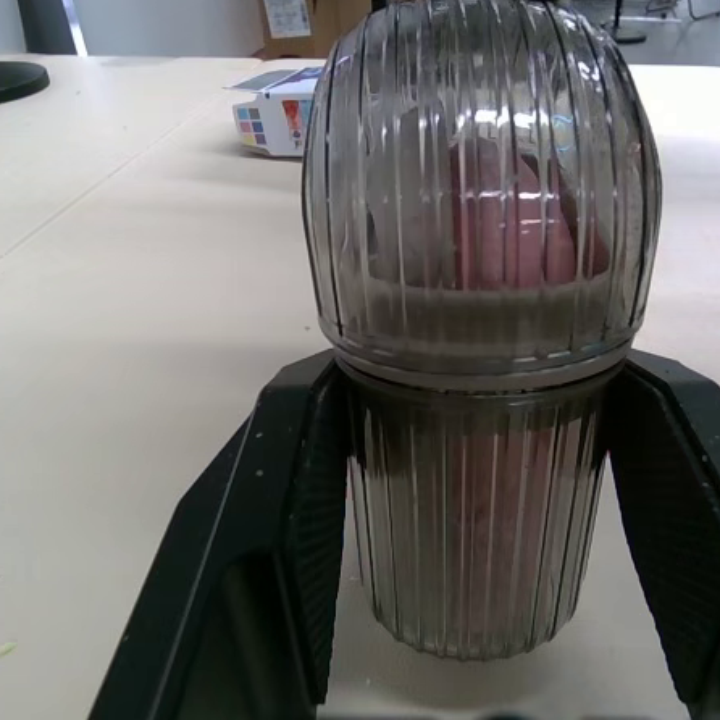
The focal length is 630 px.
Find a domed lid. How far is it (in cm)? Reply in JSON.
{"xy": [480, 175], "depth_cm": 7.3}
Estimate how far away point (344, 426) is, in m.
0.09
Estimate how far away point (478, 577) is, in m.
0.10
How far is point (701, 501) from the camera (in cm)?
6.4
